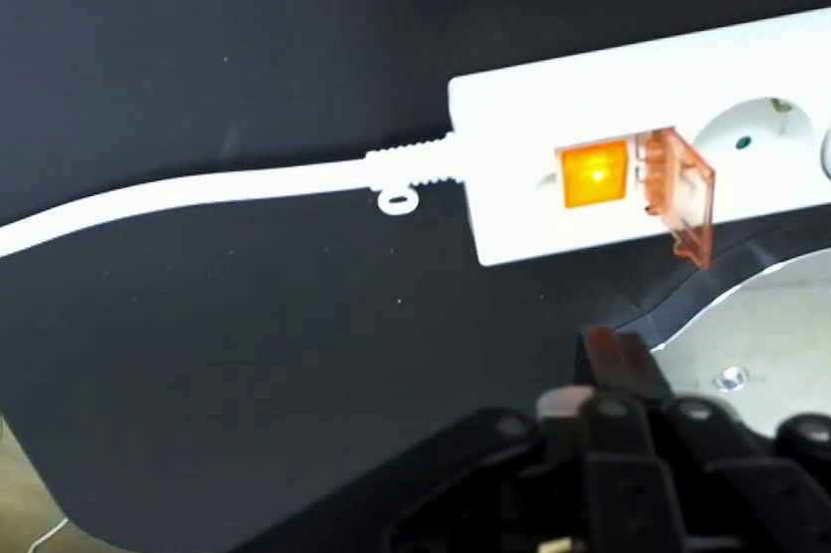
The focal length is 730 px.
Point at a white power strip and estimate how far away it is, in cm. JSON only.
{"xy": [750, 84], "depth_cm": 20.9}
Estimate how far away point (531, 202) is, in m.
0.22
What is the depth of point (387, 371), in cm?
31.9
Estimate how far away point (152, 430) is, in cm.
32.6
